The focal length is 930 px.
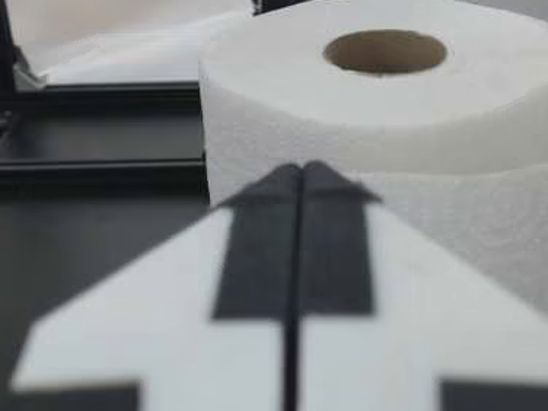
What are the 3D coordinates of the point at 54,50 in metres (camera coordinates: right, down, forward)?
(-0.254, -0.180, 1.076)

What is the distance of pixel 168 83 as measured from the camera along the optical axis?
3.305ft

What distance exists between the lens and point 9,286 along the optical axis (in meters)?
0.69

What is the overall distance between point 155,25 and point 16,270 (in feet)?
1.50

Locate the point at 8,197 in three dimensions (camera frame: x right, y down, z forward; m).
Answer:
(-0.232, -0.007, 0.813)

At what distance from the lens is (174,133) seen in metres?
0.93

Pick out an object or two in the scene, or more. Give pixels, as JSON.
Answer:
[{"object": "roll", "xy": [408, 110]}]

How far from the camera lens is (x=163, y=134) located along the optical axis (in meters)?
0.93

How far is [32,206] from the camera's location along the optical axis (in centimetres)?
79.6

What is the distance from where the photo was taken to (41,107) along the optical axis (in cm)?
98.9

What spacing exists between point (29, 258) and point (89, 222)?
0.219ft

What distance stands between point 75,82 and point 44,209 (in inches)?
10.97

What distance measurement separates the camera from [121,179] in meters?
0.83

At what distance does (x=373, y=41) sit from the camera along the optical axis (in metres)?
0.35

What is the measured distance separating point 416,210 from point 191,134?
678 millimetres
